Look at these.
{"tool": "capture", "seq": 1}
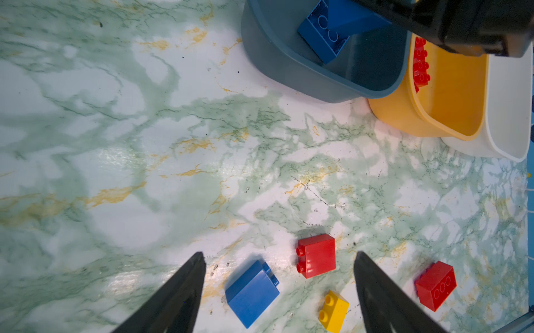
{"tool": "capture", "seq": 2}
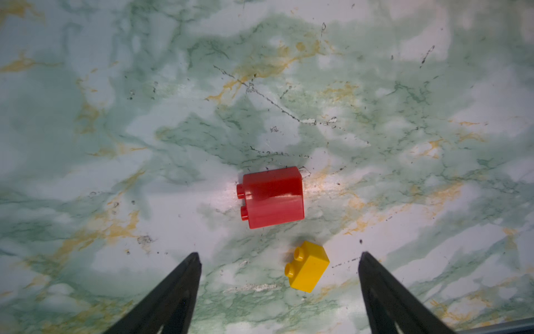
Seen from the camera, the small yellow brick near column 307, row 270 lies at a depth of 0.14m.
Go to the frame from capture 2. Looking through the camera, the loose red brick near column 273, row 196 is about 0.12m away.
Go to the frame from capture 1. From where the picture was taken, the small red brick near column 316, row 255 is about 0.20m away.
